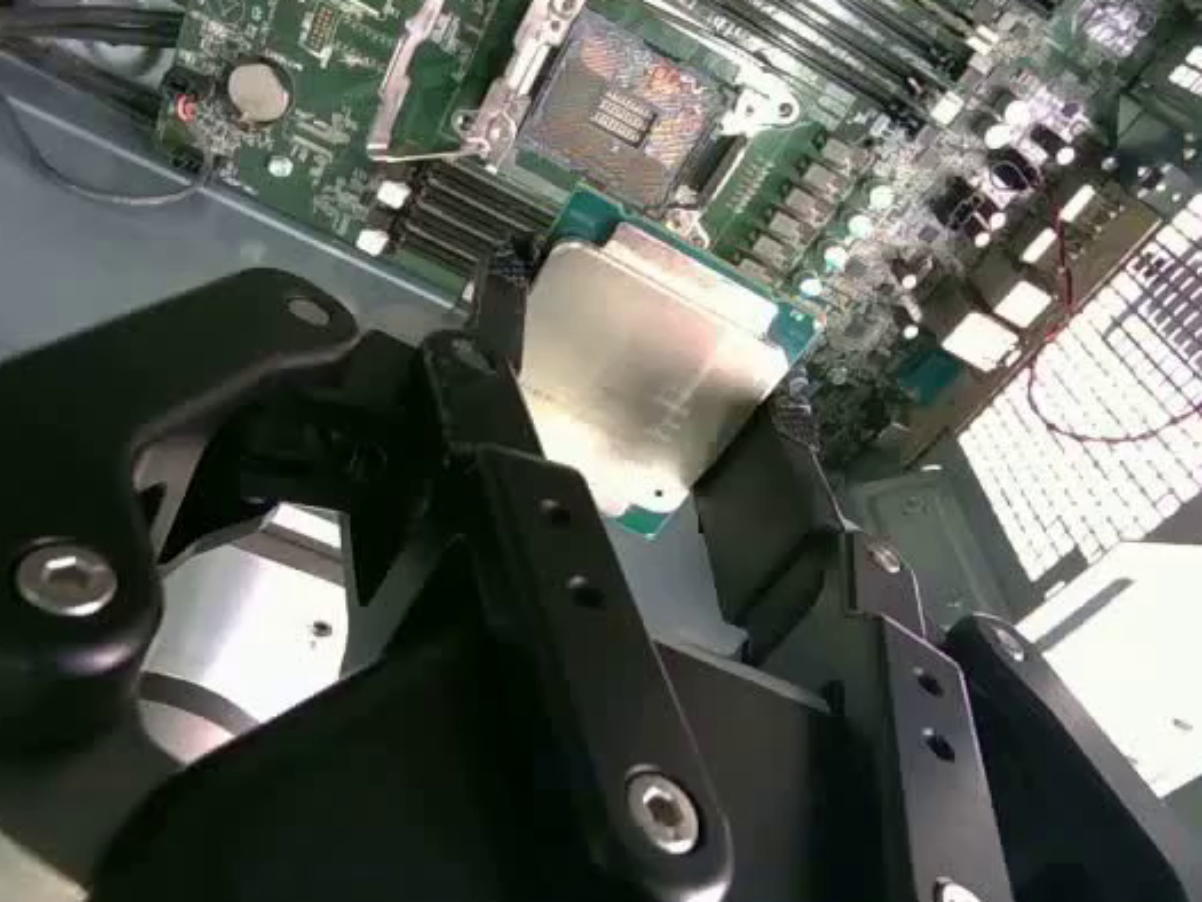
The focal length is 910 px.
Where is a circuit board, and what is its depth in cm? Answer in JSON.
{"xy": [841, 81], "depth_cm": 30.0}
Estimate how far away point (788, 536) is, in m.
0.131
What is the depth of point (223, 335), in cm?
9.2
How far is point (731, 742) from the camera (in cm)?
8.1
